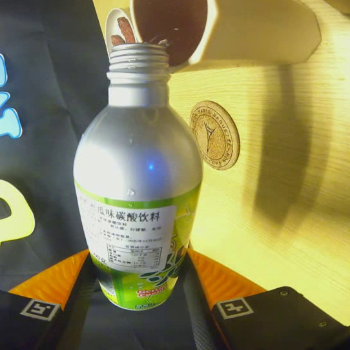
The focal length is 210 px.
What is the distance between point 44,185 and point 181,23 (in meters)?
0.679

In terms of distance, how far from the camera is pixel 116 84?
0.077 meters

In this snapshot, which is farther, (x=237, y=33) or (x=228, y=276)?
(x=228, y=276)

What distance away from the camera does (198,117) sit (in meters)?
0.259

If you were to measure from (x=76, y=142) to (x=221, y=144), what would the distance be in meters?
0.512

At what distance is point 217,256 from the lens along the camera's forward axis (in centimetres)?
37.7

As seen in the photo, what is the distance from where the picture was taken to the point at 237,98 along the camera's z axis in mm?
190

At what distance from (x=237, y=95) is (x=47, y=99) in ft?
1.910

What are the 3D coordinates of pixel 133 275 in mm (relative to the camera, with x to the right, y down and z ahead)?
(-21, 63, 102)

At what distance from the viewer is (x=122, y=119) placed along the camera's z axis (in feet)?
0.257

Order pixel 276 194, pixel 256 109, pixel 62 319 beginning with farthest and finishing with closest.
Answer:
pixel 276 194
pixel 256 109
pixel 62 319

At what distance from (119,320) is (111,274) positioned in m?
0.891

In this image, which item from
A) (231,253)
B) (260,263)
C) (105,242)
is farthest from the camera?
(231,253)

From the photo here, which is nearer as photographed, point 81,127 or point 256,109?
point 256,109

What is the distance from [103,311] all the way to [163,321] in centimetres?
26.6

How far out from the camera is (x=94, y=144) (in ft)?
0.252

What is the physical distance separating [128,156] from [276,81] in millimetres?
146

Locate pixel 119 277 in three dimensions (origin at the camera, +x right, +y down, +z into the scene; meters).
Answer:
(-0.029, 0.067, 0.104)

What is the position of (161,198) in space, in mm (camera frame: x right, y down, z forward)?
(-5, 10, 80)

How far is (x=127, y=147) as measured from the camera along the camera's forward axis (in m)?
0.075

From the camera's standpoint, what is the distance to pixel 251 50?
81 mm

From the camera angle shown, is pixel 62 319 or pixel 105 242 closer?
pixel 62 319

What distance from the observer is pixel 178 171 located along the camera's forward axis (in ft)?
0.269
